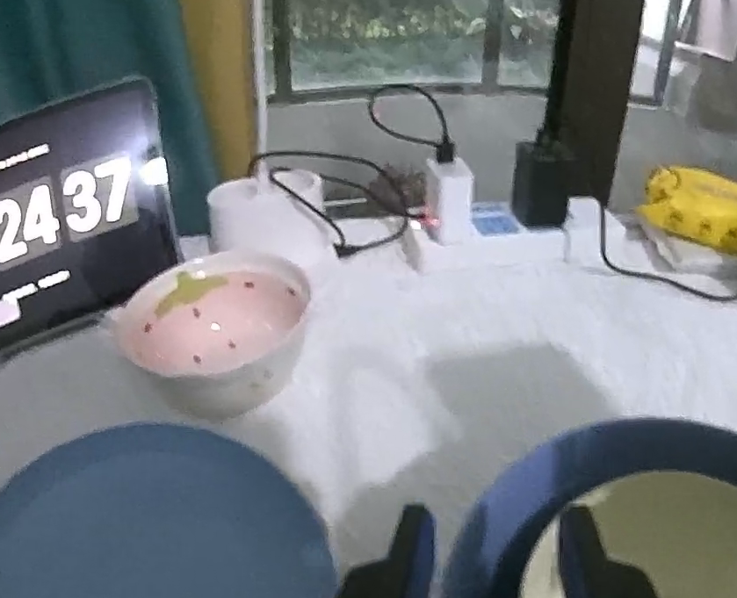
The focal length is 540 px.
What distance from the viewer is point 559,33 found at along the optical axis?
0.528 m

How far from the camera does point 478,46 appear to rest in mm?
546

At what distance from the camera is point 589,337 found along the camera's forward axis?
352 millimetres

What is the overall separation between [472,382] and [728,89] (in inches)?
21.94

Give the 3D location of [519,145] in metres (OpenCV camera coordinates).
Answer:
(0.119, -0.131, 0.424)

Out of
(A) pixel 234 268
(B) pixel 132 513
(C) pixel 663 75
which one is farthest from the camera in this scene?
(C) pixel 663 75

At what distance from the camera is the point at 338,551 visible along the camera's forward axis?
0.234 m

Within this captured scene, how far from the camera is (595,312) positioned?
375 mm

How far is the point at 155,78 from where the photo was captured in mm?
387

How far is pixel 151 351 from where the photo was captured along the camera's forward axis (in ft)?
1.042

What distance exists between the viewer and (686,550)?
6.20 inches

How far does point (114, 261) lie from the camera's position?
1.282 feet

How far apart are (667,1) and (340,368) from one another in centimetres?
53.2

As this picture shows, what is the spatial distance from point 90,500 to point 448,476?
0.190m

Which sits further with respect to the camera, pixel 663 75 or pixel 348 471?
pixel 663 75

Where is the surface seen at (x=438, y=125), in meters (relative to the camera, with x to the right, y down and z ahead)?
(0.073, -0.202, 0.597)

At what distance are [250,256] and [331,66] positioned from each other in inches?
11.38

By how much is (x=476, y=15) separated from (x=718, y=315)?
0.398m

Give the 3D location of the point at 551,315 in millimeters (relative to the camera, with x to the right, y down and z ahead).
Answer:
(131, 10, 374)

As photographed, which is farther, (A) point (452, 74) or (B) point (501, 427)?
(A) point (452, 74)

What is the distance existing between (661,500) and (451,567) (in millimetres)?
88

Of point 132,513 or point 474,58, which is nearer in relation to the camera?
point 132,513

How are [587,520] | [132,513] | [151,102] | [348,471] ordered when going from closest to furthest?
[587,520], [132,513], [348,471], [151,102]
